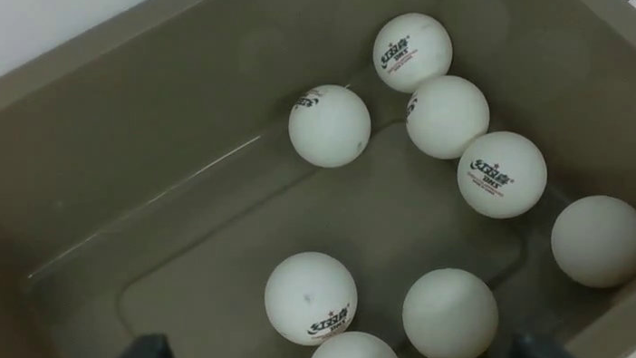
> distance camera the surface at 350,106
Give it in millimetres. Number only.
379
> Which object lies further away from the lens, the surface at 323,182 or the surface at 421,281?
surface at 323,182
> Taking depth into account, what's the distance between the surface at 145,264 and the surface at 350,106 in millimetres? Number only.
120
